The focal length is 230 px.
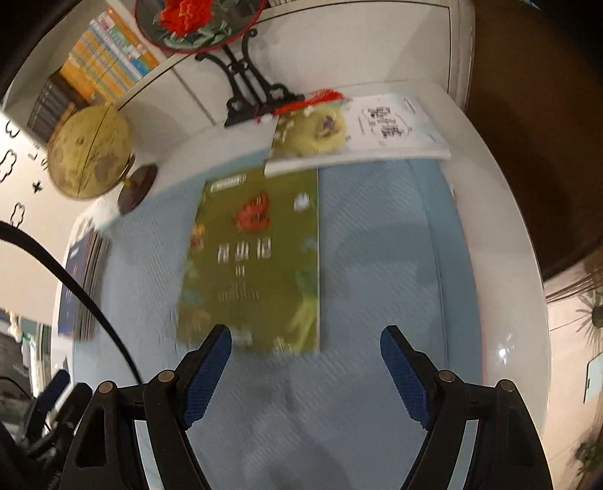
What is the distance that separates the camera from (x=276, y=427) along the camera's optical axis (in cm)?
17.3

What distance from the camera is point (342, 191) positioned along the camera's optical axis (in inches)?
8.82

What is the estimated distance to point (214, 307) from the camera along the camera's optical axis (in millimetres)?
230

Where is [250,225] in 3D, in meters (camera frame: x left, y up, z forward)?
(0.059, 0.045, 0.249)

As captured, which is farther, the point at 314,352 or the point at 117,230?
the point at 117,230

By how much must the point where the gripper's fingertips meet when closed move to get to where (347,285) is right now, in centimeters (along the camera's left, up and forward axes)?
(-3.6, 2.0, 6.8)

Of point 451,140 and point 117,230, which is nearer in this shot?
point 451,140

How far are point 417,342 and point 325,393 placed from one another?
0.287ft

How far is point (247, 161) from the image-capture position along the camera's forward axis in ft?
0.956

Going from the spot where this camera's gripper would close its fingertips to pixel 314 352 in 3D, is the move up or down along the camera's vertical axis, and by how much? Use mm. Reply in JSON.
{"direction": "down", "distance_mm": 37}

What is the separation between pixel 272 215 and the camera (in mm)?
244

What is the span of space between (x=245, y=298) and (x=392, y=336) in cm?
15.9

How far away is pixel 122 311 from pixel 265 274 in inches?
10.63

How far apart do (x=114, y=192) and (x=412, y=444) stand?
0.790 metres

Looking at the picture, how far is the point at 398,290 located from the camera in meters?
0.182

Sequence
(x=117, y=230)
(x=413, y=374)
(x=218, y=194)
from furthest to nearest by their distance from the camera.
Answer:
(x=117, y=230) > (x=218, y=194) > (x=413, y=374)

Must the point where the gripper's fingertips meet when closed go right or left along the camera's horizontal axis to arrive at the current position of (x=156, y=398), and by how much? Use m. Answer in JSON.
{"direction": "left", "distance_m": 0.051}

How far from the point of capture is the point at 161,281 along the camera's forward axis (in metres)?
0.269

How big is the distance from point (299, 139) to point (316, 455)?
1.155ft

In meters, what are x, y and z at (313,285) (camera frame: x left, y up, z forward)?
(-0.008, -0.018, 0.207)

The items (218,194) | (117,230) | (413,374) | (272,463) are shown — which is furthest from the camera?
(117,230)

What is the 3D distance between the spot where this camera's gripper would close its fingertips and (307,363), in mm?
73

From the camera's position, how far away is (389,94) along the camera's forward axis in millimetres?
267

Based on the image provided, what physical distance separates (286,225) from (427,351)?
0.587 feet

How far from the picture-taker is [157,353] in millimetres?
236

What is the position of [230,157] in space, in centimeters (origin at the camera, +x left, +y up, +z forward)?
(11.0, 16.3, 30.9)

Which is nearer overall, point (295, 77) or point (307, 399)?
point (307, 399)
